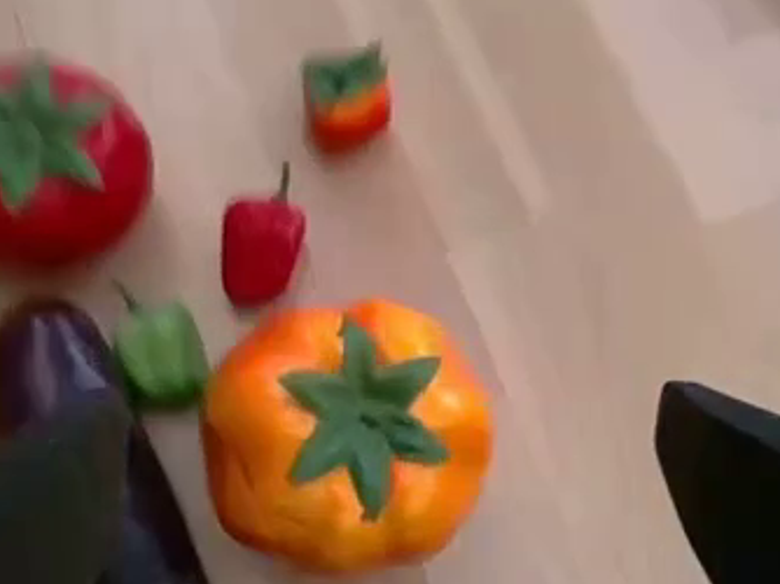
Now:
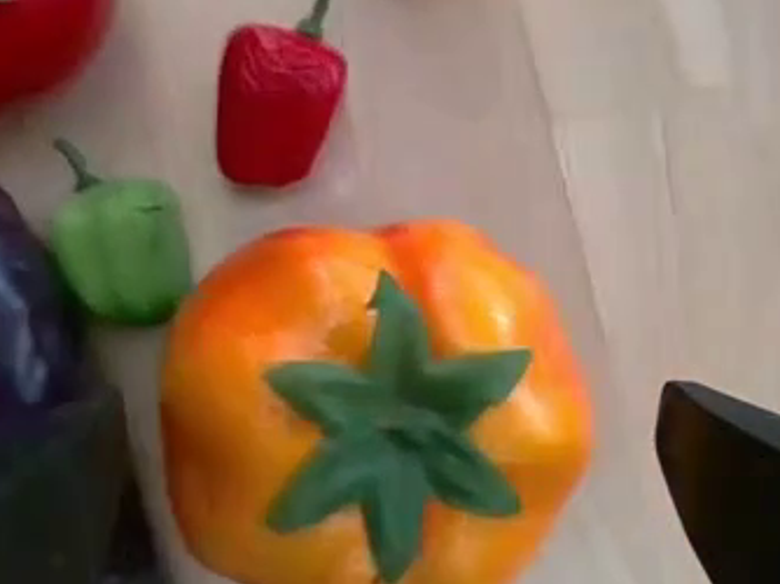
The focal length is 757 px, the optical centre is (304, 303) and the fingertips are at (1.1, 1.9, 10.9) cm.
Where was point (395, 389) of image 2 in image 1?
[360, 388]
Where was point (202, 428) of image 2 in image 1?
[237, 430]
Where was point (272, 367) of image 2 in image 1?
[282, 374]
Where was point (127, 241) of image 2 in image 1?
[167, 340]
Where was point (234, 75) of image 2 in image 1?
[233, 227]
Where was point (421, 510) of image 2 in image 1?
[387, 464]
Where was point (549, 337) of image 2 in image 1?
[455, 361]
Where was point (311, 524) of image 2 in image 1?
[317, 478]
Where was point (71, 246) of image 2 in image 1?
[129, 349]
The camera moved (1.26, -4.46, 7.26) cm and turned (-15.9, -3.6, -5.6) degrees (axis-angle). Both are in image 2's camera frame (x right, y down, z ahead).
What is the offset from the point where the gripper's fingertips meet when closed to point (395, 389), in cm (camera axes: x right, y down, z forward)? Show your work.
Match in image 1: (360, 388)
Lens distortion: small
With the camera's turn undone = (360, 388) rotated by (15.9, 3.6, 5.6) degrees = (411, 184)
Disparity in y = 184 − 389 = -205 px
Pixels from centre = 184 − 303 = -119 px
Depth = (focal length × move down − pixels from centre × move ahead) ÷ disparity = (757 × (-4.46) − (-119) × 7.26) ÷ (-205) = (-3376.22 − (-863.94)) ÷ (-205) = -2512.28 ÷ (-205) = 12.3 cm
Right of the camera = (x − centre x) × depth ÷ focal length = (395 − 304) × 12.3 ÷ 757 = 1.5 cm
Down from the camera = (y − centre y) × depth ÷ focal length = (389 − 303) × 12.3 ÷ 757 = 1.4 cm
From the fingertips = (right, down, depth) − fingertips = (1.5, 1.4, 12.3) − (1.1, 1.9, 10.9) = (0.4, -0.5, 1.4) cm
If I closed now, would that point be between the fingertips? maybe
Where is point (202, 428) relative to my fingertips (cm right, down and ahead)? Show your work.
Match in image 1: (237, 430)
Lens distortion: small
With the camera's turn undone = (237, 430) rotated by (15.9, 3.6, 5.6) degrees = (284, 214)
Disparity in y = 214 − 428 = -214 px
Pixels from centre = 214 − 303 = -89 px
Depth = (focal length × move down − pixels from centre × move ahead) ÷ disparity = (757 × (-4.46) − (-89) × 7.26) ÷ (-214) = (-3376.22 − (-646.14)) ÷ (-214) = -2730.08 ÷ (-214) = 12.8 cm
Right of the camera = (x − centre x) × depth ÷ focal length = (202 − 304) × 12.8 ÷ 757 = -1.7 cm
Down from the camera = (y − centre y) × depth ÷ focal length = (428 − 303) × 12.8 ÷ 757 = 2.1 cm
From the fingertips = (right, down, depth) − fingertips = (-1.7, 2.1, 12.8) − (1.1, 1.9, 10.9) = (-2.8, 0.2, 1.9) cm
If I closed now, would that point be between the fingertips? no
